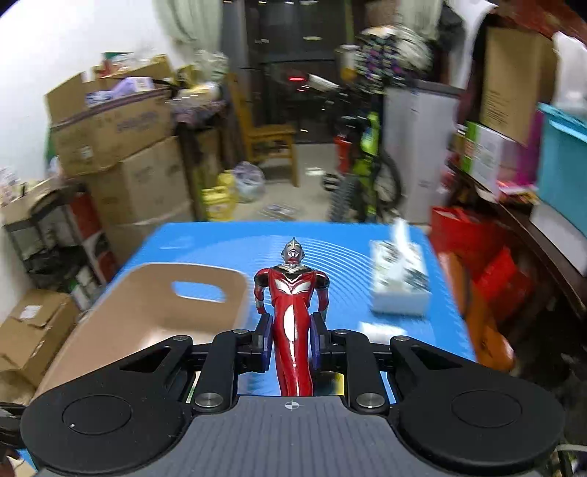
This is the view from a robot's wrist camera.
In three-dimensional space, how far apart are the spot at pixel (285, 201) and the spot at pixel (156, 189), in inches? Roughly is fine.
approx 38 inches

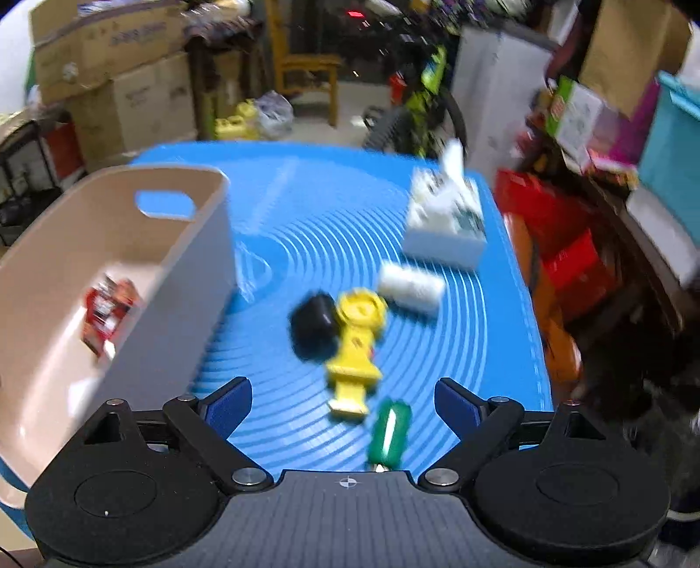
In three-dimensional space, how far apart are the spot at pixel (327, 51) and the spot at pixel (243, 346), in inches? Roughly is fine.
approx 127 inches

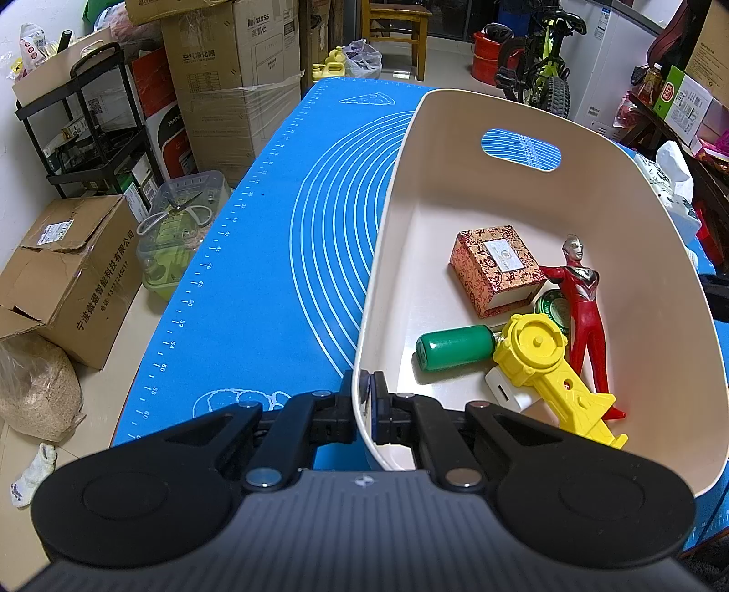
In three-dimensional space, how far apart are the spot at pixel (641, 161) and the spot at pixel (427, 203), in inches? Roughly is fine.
approx 16 inches

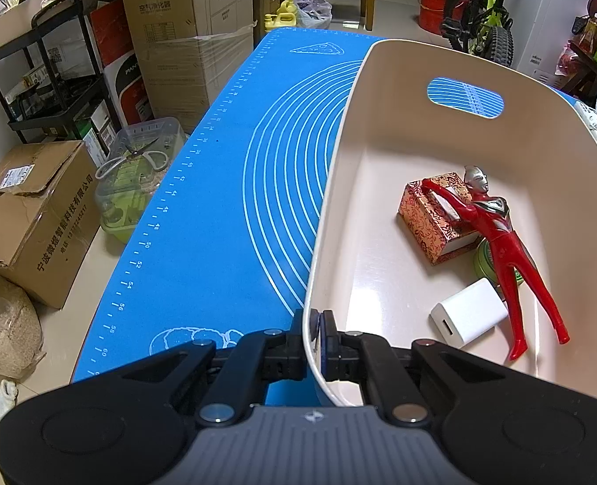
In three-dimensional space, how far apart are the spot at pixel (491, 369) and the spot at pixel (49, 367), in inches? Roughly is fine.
approx 36 inches

